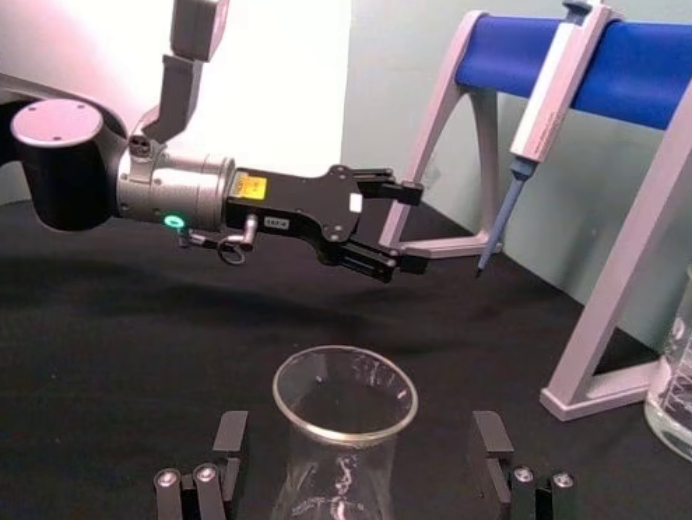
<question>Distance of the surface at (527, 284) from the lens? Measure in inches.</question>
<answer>Looks like 24 inches.</answer>
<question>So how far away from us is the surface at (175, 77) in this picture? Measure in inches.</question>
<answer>Approximately 13 inches.</answer>
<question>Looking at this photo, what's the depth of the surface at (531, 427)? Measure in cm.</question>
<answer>39 centimeters from the camera.</answer>
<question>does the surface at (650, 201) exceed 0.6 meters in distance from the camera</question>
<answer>no</answer>
